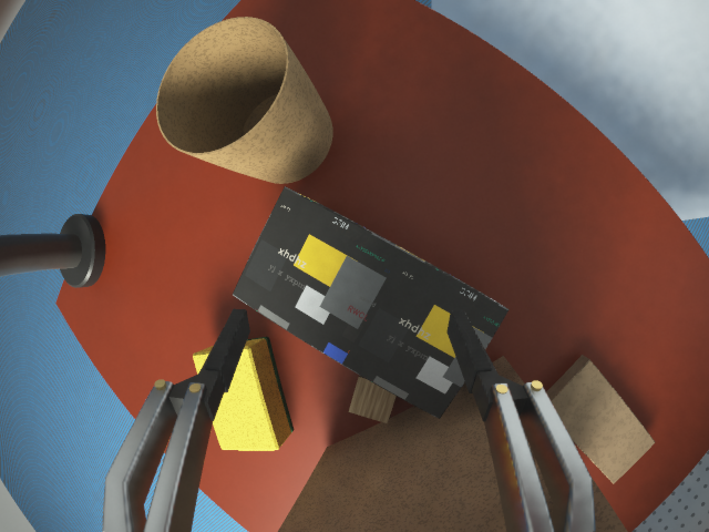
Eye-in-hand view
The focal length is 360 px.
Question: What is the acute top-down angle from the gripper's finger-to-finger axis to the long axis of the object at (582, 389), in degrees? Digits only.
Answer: 43

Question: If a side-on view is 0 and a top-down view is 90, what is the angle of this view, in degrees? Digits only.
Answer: 79

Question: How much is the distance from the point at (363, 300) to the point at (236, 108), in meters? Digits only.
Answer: 0.201

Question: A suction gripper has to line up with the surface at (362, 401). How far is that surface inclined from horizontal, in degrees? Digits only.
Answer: 0

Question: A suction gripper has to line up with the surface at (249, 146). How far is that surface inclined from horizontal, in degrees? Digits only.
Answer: 89

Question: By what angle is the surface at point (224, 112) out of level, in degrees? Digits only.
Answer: 87

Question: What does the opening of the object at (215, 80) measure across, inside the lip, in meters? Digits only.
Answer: 0.093

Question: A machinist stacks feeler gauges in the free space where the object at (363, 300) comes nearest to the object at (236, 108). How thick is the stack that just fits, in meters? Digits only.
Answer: 0.023

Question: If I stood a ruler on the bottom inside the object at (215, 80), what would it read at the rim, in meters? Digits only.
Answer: 0.110

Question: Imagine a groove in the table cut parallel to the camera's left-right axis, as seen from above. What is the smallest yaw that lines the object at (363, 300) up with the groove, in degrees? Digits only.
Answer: 29

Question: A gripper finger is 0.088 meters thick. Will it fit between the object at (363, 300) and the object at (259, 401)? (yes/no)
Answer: No

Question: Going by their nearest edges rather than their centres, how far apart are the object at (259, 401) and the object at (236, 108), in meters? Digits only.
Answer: 0.131

